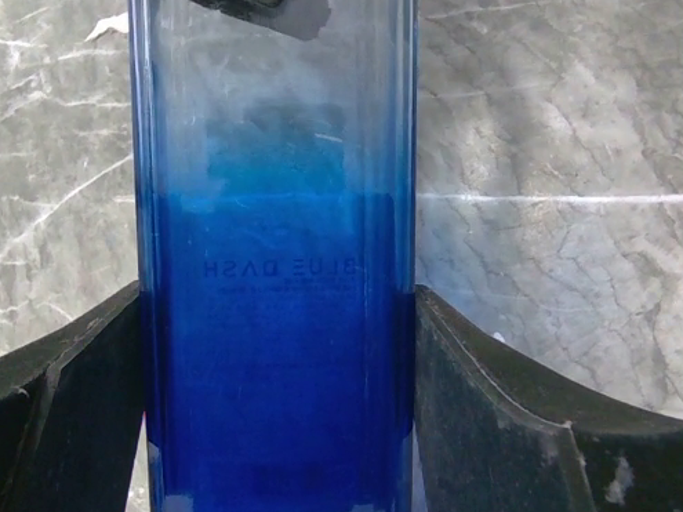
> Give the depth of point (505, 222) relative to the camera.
21.4 cm
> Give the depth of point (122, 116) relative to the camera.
28.8 cm
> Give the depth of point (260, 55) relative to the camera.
11.8 cm
